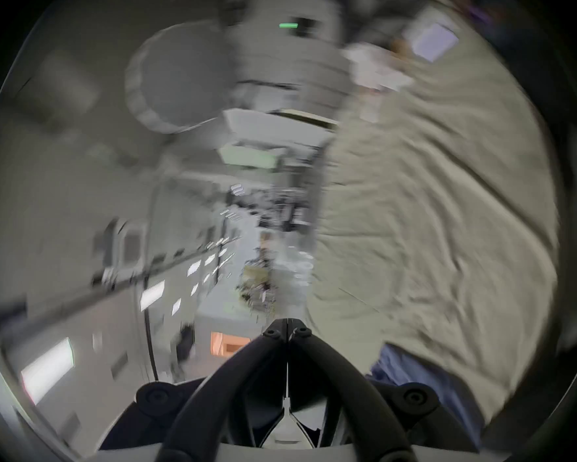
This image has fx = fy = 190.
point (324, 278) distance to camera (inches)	35.4
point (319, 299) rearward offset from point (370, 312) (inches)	16.8
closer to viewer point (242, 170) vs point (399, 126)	point (399, 126)
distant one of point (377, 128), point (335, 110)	point (335, 110)
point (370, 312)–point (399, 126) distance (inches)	22.5
